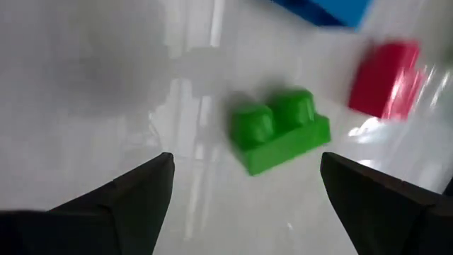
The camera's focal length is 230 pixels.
Is the gap between the fingertips and the small green studded plastic brick seen at (277, 138) smaller than 2 centimeters?
No.
